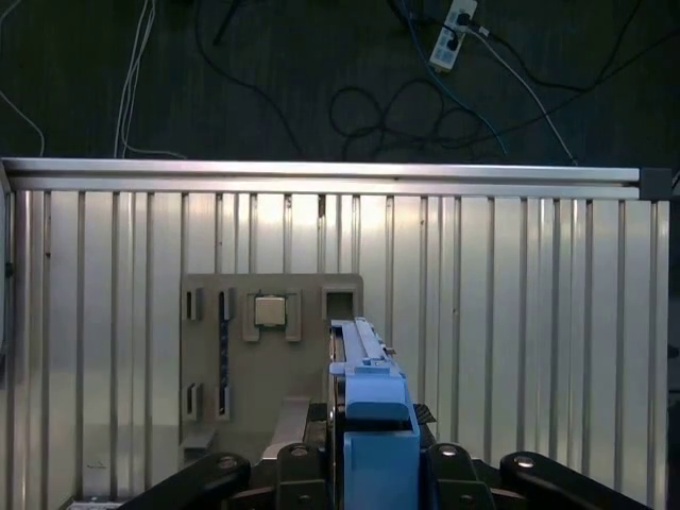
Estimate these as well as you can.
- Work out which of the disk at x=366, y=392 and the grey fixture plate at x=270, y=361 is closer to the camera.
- The disk.
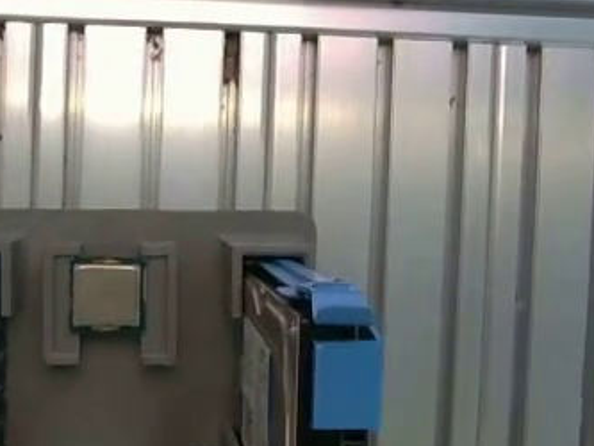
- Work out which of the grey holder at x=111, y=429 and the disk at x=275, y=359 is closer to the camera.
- The disk.
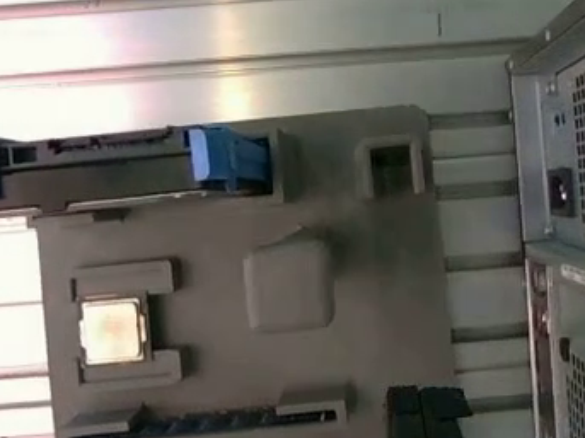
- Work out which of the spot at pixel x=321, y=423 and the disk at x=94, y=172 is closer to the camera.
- The disk at x=94, y=172.
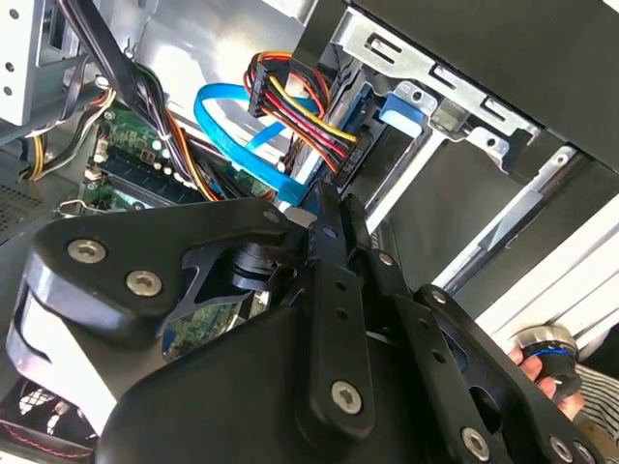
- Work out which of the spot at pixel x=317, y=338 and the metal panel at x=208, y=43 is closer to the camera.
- The spot at pixel x=317, y=338.
